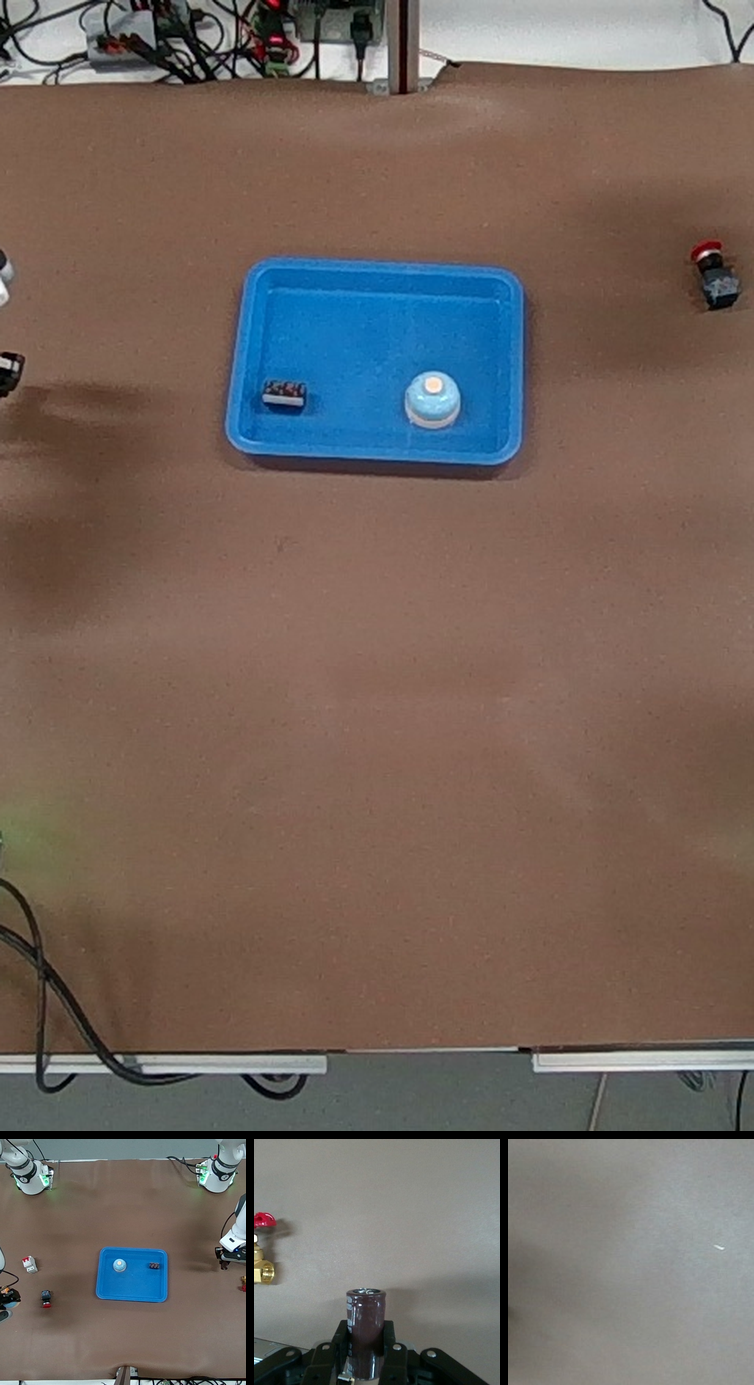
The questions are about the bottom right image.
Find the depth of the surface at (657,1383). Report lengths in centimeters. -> Approx. 33.4 cm.
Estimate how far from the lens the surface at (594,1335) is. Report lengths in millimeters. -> Approx. 327 mm.
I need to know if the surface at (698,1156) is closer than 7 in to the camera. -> No.
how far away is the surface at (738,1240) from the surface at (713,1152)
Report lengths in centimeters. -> Approx. 5.9 cm.
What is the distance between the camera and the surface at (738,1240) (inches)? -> Approx. 12.8 in.
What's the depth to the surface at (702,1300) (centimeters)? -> Approx. 32.8 cm.
